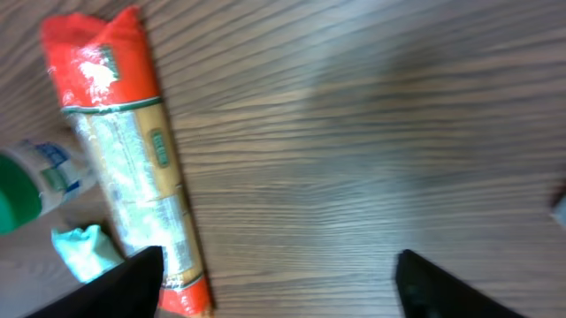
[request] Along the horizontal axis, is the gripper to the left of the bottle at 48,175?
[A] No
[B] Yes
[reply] [A] No
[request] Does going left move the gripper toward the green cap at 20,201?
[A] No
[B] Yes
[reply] [B] Yes
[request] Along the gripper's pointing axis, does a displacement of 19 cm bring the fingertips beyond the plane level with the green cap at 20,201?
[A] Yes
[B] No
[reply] [A] Yes
